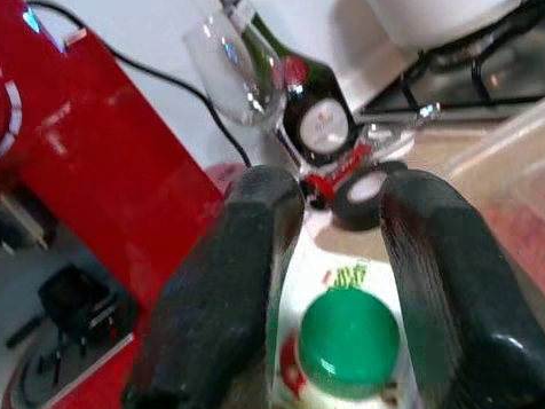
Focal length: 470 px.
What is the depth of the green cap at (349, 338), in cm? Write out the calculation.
True span ≈ 2.8 cm
Edges: (341, 396), (356, 290)
Apparent span = √((356 - 341)² + (396 - 290)²) = 107 px
Distance = focal length · true span / apparent span = 470 · 2.8 / 107 = 12.3 cm
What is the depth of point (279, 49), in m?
0.506
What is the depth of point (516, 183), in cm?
21.3
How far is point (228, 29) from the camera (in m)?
0.440
